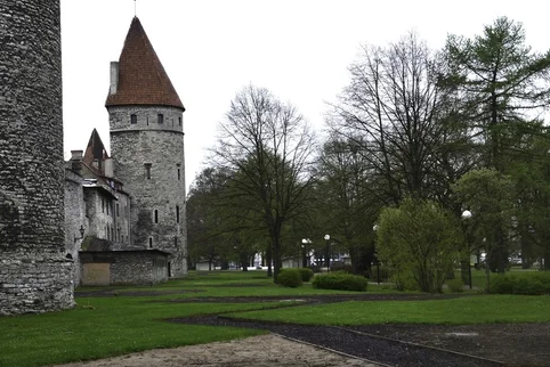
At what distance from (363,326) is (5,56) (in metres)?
13.1

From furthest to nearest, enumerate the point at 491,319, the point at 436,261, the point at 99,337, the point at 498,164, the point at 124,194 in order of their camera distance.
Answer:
the point at 124,194 → the point at 498,164 → the point at 436,261 → the point at 491,319 → the point at 99,337

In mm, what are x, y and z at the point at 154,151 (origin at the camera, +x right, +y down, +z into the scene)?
(-9498, -2566, 61082)

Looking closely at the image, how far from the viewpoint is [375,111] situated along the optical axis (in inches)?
1616

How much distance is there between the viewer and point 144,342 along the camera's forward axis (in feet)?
48.3

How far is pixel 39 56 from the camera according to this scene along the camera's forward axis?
23800 mm

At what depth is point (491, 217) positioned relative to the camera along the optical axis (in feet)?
107

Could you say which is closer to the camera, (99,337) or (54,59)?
(99,337)

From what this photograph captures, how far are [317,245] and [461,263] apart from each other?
23.9 metres

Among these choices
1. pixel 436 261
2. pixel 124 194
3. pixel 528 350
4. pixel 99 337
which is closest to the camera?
pixel 528 350

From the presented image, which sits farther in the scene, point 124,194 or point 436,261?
point 124,194

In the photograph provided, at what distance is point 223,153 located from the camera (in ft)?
163

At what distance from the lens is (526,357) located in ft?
40.4

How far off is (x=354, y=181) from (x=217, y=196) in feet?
35.7

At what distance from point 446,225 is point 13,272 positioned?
16.6 metres

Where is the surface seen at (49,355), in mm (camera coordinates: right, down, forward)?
(-3866, 2946, 13279)

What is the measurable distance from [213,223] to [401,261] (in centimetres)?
3620

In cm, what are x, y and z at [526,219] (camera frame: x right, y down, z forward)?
(1208, 173, 3738)

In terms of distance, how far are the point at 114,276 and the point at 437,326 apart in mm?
31043

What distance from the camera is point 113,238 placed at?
54.2 m

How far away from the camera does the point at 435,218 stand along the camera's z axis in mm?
30510

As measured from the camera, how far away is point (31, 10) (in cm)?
2353

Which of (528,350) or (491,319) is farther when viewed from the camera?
(491,319)
